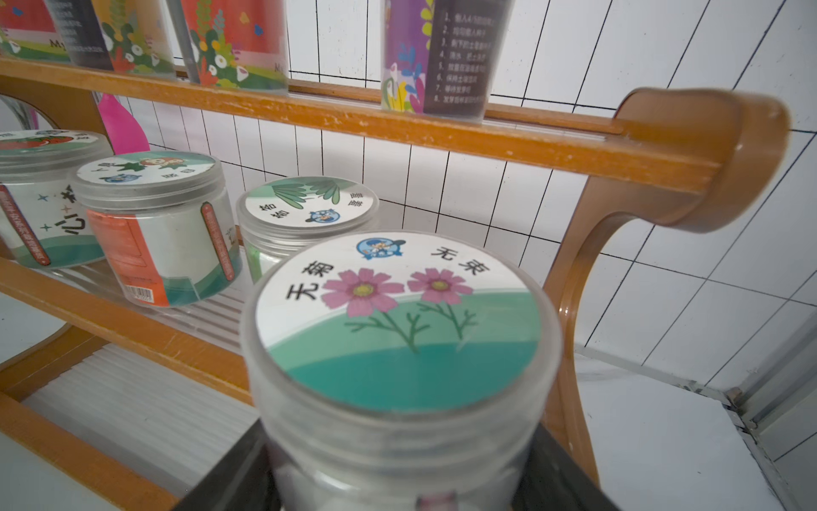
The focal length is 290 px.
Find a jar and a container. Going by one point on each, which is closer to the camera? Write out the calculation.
Jar: pixel (293, 211), depth ≈ 15.9 cm
Container: pixel (401, 337), depth ≈ 6.3 cm
Comparison: 6.3 < 15.9
Closer: container
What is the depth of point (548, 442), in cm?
7.3
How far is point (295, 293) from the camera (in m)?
0.07
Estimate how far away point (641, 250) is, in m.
0.37
